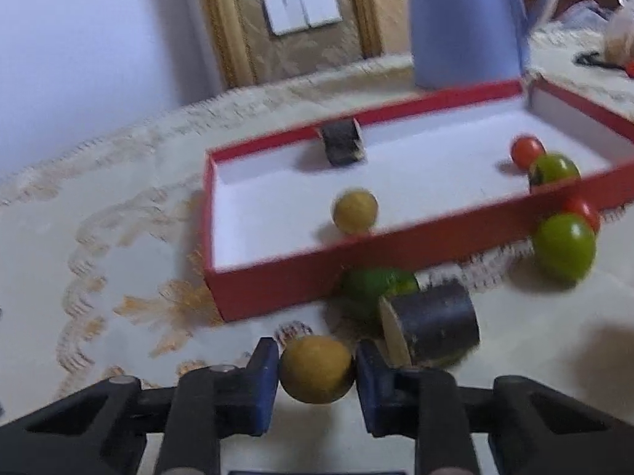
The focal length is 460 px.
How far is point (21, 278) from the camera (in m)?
0.33
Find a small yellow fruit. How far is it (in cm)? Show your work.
Pixel: (316, 369)
Endpoints: (314, 405), (320, 335)
Apparent size = √((320 − 314)² + (405 − 335)²) = 70 px
True size ≈ 2.2 cm
Distance from the camera = focal length × true size ÷ apparent size = 460 × 2.2 ÷ 70 = 14.5 cm
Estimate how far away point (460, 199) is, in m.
0.30
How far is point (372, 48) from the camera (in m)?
1.05
